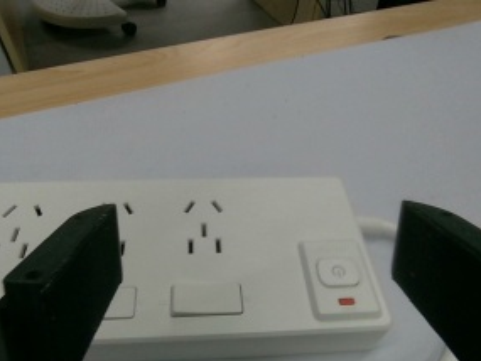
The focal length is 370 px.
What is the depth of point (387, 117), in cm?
27.8
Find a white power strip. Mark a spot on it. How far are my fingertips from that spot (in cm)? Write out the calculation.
Where the fingertips would meet: pixel (251, 227), depth ≈ 11.4 cm
White power strip: pixel (250, 282), depth ≈ 15.8 cm
Ahead = object depth − fingertip depth = 15.8 − 11.4 = 4.4 cm
Right of the fingertips ≈ 0.4 cm
Down from the fingertips ≈ 2.7 cm
Total distance = √(ahead² + right² + down²) = √(4.4² + 0.4² + 2.7²) = 5.2 cm
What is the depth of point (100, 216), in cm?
9.2
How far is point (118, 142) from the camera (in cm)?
25.0
